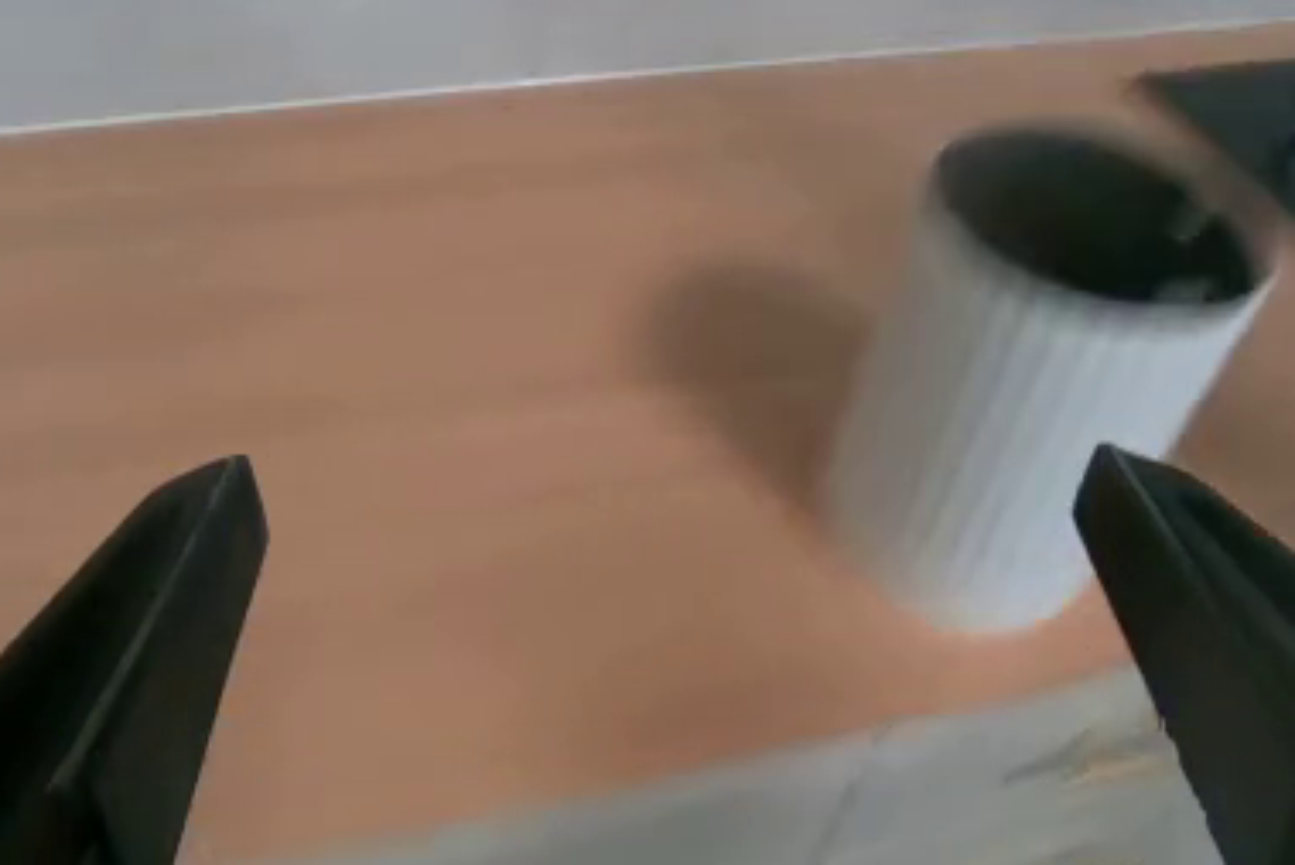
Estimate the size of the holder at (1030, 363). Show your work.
True span ≈ 22.7 cm
Edge pixels: (904, 604), (1144, 147)
Apparent span = √((1144 − 904)² + (604 − 147)²) = 516 px
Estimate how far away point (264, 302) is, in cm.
67.9
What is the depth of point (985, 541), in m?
0.50
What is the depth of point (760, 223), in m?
0.75
